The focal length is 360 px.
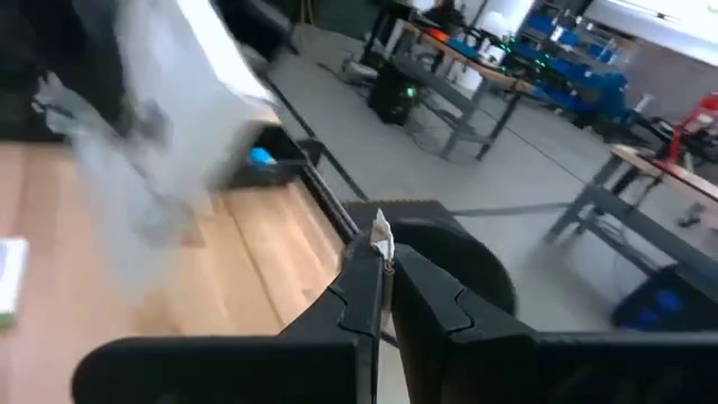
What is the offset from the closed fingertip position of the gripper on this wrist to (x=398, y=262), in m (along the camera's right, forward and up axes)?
(0.000, -0.015, 0.003)

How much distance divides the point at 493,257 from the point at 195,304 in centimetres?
27.9

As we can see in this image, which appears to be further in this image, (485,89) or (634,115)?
(634,115)

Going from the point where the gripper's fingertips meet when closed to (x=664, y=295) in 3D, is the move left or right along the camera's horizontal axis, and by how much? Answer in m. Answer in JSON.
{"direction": "right", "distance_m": 1.631}

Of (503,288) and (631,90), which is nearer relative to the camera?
(503,288)

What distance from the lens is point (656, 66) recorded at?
433.4cm

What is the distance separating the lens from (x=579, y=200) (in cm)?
265.0

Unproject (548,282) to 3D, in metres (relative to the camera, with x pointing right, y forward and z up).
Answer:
(1.232, 2.348, -0.532)

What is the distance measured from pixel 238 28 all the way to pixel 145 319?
0.861 feet

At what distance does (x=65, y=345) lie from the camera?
284 mm

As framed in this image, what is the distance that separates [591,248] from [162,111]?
3.551 meters

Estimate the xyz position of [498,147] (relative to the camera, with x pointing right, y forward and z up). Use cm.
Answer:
(163.6, 422.5, 60.6)

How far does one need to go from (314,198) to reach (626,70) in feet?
17.876

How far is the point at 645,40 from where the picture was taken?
434.4 cm

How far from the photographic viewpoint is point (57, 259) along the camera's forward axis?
33.5cm

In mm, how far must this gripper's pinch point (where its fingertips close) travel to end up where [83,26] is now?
166

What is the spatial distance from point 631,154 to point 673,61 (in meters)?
3.054

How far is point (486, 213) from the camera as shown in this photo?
9.163 feet

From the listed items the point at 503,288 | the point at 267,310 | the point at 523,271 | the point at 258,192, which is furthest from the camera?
the point at 523,271

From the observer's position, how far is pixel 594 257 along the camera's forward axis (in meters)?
2.901

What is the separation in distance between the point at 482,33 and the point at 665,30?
8.828 feet

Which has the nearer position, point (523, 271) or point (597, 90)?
point (523, 271)

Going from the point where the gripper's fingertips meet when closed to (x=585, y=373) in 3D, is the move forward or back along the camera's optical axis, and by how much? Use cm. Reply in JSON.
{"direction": "back", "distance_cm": 7.4}

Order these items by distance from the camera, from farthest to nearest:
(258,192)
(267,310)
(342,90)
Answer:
(342,90), (258,192), (267,310)

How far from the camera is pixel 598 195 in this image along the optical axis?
2.570 meters

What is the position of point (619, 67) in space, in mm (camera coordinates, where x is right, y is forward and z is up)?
(3288, 4528, 1653)

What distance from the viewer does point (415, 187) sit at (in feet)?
8.802
